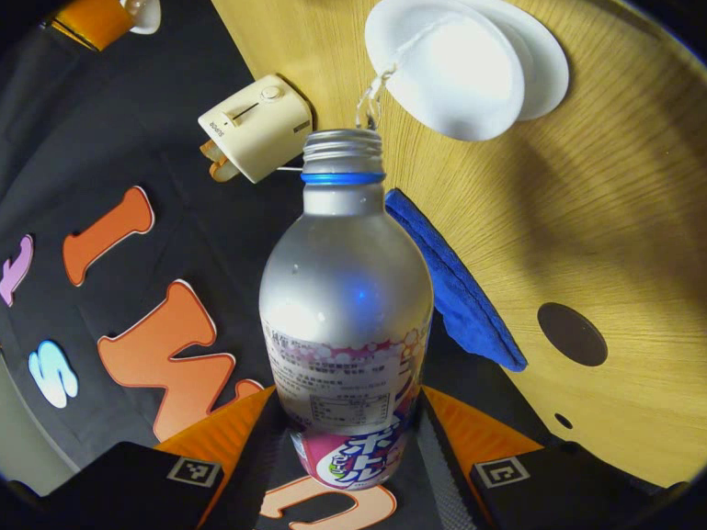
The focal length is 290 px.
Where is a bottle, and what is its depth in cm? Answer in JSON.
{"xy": [347, 294], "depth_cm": 8.4}
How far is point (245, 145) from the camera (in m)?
0.375
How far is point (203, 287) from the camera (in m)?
0.512
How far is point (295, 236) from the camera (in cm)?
9.6
